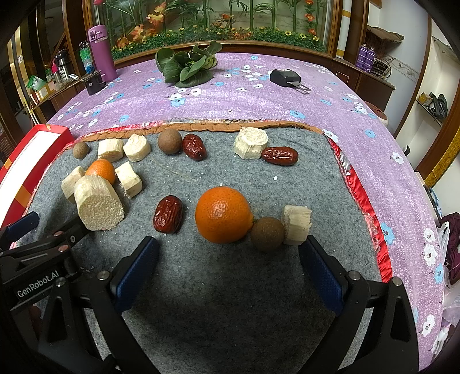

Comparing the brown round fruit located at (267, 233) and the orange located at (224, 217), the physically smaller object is the brown round fruit.
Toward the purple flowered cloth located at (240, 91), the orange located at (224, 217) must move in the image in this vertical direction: up.
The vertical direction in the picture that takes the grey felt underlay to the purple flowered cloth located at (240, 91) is up.
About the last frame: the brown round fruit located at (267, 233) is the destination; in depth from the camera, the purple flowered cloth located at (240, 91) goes closer
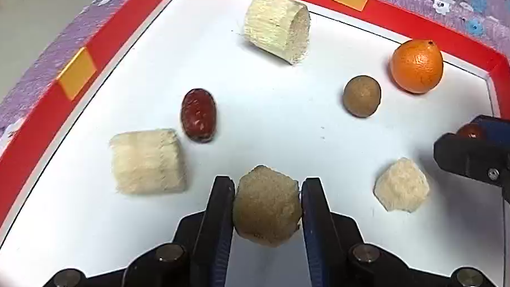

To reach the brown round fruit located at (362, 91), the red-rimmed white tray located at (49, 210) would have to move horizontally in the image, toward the right.
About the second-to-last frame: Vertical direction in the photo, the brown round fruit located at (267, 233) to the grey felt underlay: down.
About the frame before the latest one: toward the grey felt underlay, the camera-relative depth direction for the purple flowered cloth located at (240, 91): closer
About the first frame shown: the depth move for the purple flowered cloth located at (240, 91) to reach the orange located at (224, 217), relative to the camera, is closer
